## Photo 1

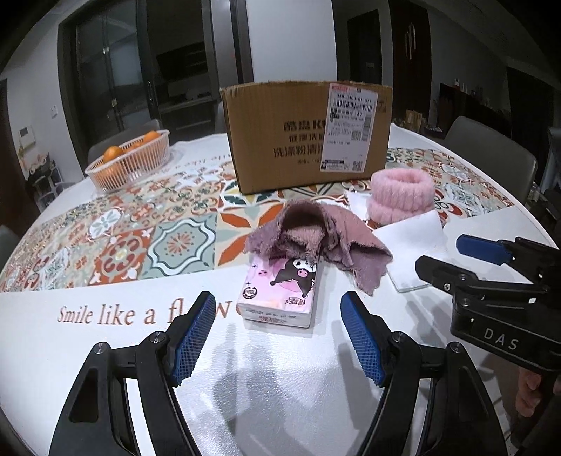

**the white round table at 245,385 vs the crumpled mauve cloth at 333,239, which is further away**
The crumpled mauve cloth.

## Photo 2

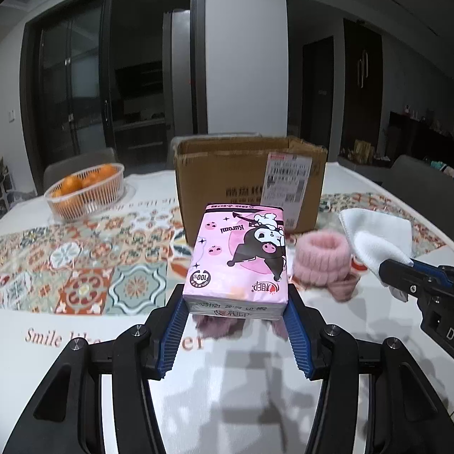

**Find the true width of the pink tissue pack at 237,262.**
47 mm.

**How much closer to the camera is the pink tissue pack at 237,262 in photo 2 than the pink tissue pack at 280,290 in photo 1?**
39 mm.

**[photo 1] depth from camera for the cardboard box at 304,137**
255 mm.

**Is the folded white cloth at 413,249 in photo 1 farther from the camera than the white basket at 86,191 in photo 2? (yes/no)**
No.

